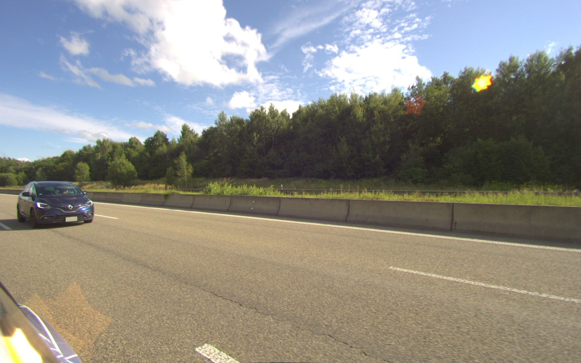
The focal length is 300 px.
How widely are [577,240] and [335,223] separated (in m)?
6.48

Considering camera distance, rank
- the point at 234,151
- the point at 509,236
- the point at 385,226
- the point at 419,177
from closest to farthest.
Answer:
the point at 509,236, the point at 385,226, the point at 419,177, the point at 234,151

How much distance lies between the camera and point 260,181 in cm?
5634

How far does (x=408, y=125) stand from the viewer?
51044mm

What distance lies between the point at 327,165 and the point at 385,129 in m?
11.6

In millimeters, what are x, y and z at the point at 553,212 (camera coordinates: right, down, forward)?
(6656, 780, 7515)

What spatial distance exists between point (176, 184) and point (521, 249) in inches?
2645

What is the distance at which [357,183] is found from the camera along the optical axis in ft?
148

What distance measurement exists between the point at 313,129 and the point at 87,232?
5287 cm

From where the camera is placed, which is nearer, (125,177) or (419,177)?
(419,177)

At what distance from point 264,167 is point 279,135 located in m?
12.4

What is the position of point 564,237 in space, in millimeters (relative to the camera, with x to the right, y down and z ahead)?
(6646, 1330, 7194)

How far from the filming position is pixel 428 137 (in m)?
50.0

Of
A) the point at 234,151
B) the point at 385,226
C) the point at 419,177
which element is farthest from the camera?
the point at 234,151

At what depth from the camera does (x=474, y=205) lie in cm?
864

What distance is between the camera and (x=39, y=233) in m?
9.79

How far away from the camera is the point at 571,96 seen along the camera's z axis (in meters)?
32.9

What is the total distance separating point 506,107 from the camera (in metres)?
39.4

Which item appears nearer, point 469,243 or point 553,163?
point 469,243

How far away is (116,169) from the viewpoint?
76907 millimetres

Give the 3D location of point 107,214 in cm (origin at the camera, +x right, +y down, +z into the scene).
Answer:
(-956, 176, 1613)

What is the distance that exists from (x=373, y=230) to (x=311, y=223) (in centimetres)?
270

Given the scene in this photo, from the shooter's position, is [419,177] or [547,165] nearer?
[547,165]
